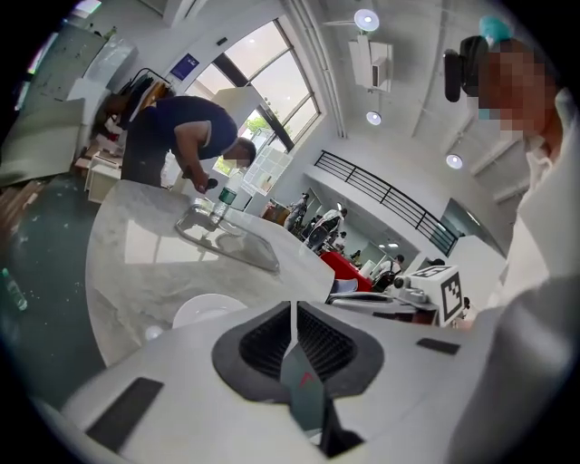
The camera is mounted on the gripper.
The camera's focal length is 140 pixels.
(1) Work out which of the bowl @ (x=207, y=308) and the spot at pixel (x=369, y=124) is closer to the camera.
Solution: bowl @ (x=207, y=308)
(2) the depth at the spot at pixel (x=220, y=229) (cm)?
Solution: 46
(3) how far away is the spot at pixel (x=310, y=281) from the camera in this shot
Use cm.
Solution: 59
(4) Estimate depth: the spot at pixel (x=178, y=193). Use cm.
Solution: 46
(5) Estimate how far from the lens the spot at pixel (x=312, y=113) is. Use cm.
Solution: 390
